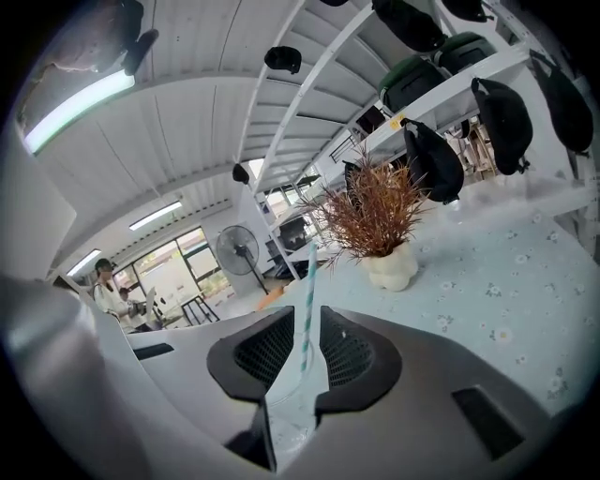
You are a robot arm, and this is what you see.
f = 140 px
depth to the point at x=343, y=290 (m) ... 0.36
proximity winner the point at x=190, y=262 vs the point at x=427, y=251 ... point at x=427, y=251
the point at x=187, y=285 distance to camera (m) ... 3.28
